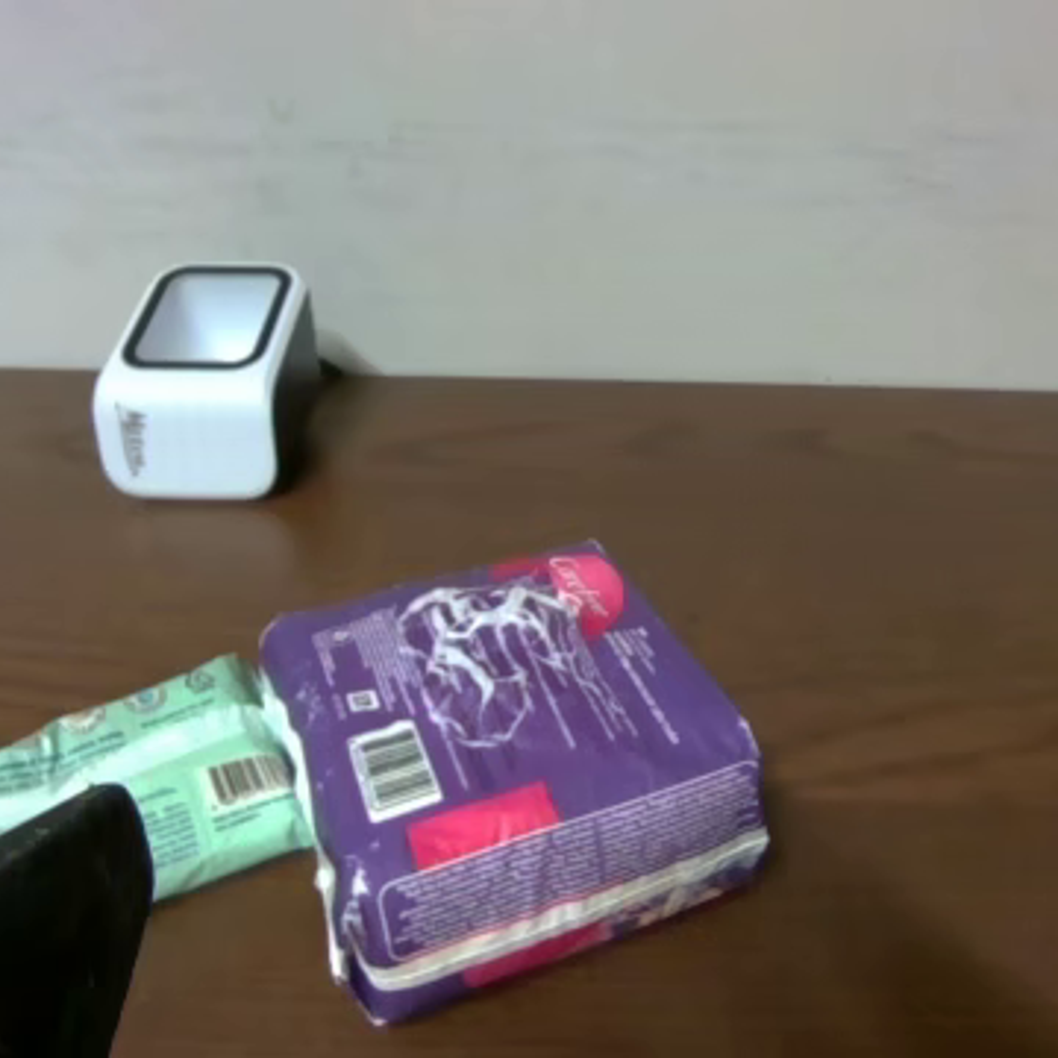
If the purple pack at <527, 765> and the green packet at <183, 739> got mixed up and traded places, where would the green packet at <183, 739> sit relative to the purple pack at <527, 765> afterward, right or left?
right
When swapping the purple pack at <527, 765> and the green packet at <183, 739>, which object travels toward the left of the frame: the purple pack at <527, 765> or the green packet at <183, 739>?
the purple pack
